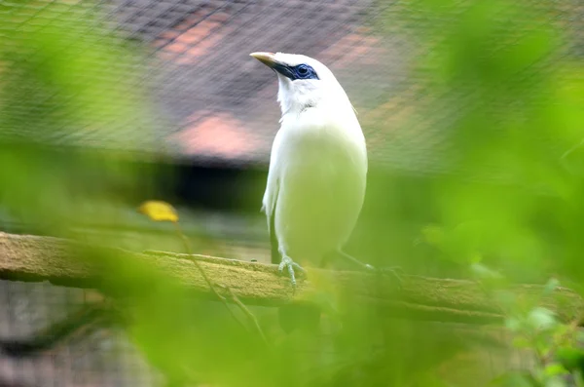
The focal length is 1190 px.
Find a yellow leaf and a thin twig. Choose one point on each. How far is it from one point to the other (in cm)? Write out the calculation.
Yellow leaf: pixel (159, 211), depth ≈ 90.5 cm
Thin twig: pixel (205, 276), depth ≈ 91.4 cm
Difference across the image ≈ 6.1 cm
Depth difference = 91.4 - 90.5 = 0.9 cm
Distance = √(difference across the image² + depth difference²) = √(6.1² + 0.9²) = 6.2 cm
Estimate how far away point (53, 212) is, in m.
0.836
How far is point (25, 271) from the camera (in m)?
1.251
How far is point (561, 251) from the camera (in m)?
0.828
